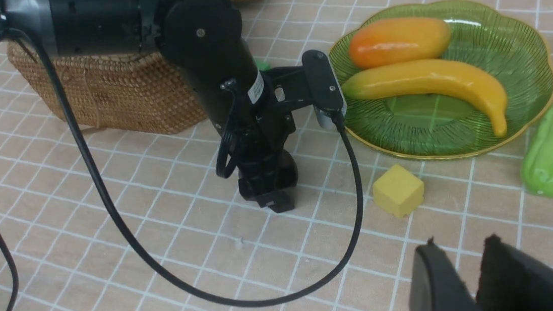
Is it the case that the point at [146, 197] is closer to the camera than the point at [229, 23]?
No.
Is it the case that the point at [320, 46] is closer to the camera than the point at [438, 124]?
No.
